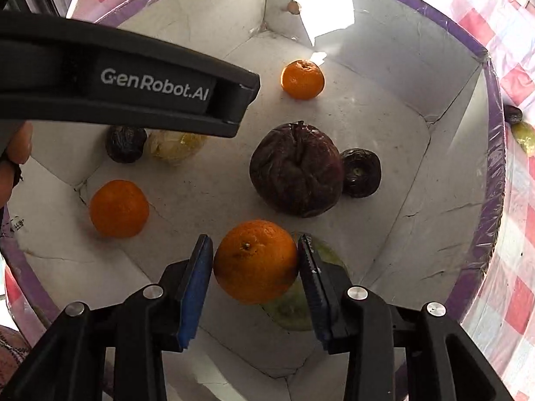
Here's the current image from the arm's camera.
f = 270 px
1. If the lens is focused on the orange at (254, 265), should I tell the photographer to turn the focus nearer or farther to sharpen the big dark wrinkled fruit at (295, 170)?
Farther.
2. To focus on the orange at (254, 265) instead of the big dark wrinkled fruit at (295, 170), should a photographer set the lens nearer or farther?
Nearer.
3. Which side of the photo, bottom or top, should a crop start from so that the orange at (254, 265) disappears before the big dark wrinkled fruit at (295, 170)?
Bottom.
